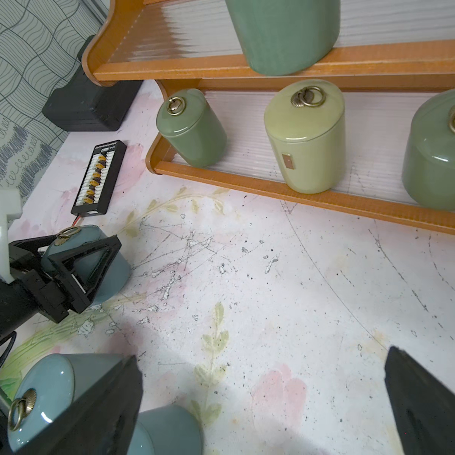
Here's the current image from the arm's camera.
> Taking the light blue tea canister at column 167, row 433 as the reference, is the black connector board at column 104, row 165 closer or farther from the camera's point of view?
farther
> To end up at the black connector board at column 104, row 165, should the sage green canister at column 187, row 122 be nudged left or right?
left
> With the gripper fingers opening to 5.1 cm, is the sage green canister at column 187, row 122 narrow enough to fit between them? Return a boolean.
False
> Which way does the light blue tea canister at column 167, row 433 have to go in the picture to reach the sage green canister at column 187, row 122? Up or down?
up
